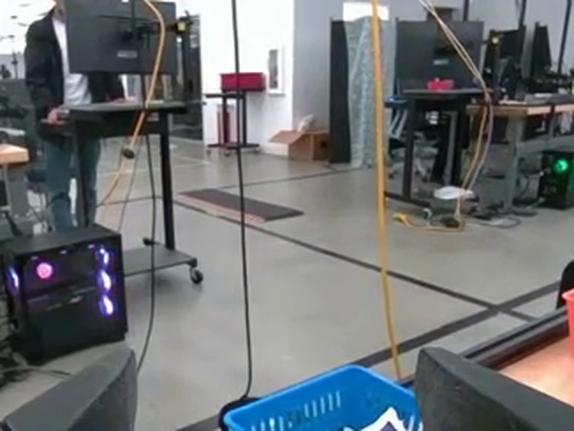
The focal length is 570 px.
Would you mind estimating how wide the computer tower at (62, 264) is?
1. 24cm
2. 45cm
2. 45cm
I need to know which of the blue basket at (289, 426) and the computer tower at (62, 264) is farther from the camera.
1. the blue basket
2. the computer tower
2. the computer tower
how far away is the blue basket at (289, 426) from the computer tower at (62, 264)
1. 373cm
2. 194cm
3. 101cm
2. 194cm
